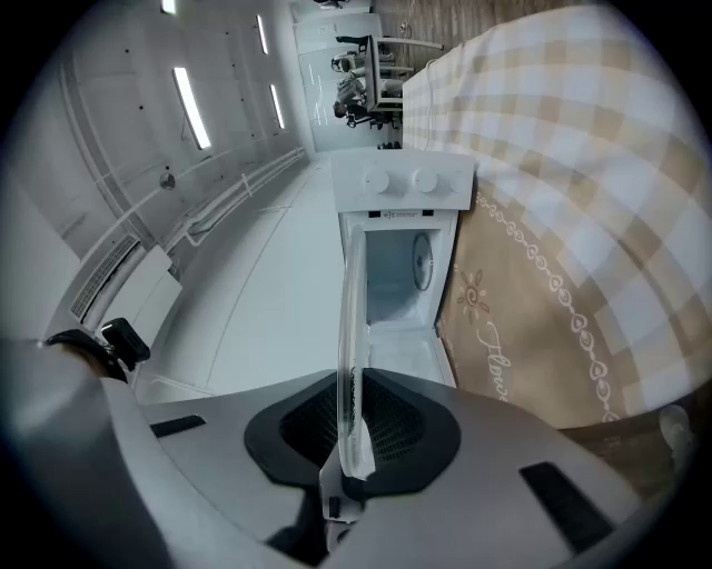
Give an estimate of the distance between the spot at (487, 352) and the microwave seen at (406, 257). I need it in meters. Answer: 0.438
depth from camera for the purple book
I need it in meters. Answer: no purple book visible
Roughly how far is the spot at (419, 356) from the spot at (494, 357) in the actual scene in meters? Answer: 0.202
Guess how far the spot at (290, 180) is from the lens. I need it in meters. Answer: 3.308
